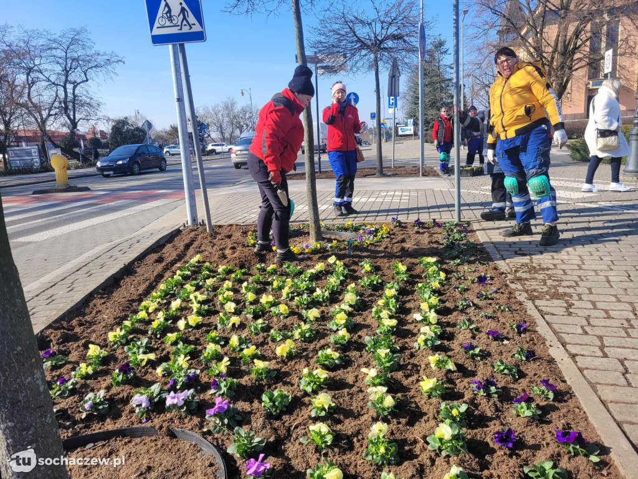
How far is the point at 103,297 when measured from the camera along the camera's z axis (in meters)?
4.43

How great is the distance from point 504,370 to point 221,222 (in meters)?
5.69

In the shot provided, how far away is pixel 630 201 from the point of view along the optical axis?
7.54 meters

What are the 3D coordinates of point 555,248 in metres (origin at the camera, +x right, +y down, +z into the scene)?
(2.60, 0.10, 5.09)

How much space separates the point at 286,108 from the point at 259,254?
5.31 feet

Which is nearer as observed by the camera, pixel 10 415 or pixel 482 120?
pixel 10 415

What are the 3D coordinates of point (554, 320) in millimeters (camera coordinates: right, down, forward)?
(1682, 576, 3305)

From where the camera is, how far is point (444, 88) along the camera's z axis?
58.1 m

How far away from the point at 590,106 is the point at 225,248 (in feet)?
26.4

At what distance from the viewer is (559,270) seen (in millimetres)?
4363

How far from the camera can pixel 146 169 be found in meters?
25.5

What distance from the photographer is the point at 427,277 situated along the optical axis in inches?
165

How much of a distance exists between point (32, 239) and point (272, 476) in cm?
757

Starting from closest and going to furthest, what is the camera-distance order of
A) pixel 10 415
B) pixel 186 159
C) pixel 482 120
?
pixel 10 415, pixel 186 159, pixel 482 120

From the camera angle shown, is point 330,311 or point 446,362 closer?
point 446,362

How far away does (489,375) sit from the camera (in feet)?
8.52

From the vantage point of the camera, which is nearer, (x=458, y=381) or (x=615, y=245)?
(x=458, y=381)

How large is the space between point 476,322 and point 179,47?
521 centimetres

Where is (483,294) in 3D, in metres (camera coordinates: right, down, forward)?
(1.32, 0.44, 3.72)

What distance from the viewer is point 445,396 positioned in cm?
246

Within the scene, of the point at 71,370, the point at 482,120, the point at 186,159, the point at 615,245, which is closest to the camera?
the point at 71,370

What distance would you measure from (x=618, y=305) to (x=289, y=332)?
248 centimetres

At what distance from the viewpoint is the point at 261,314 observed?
369cm
